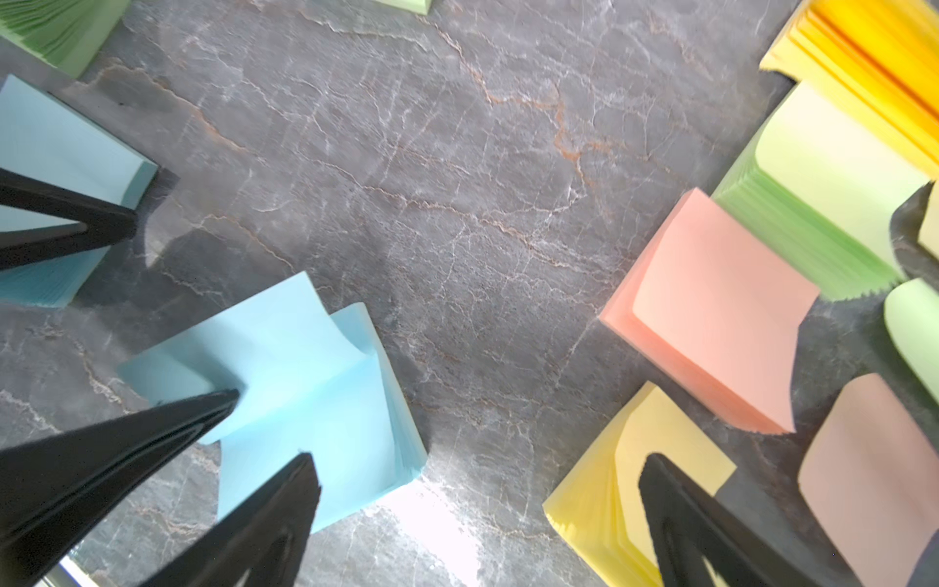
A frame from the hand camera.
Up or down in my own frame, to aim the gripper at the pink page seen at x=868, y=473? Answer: down
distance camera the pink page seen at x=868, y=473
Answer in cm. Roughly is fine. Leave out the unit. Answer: 16
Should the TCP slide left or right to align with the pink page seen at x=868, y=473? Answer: right
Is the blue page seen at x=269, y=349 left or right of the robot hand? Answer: left
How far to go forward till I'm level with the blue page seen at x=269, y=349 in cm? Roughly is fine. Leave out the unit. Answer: 5
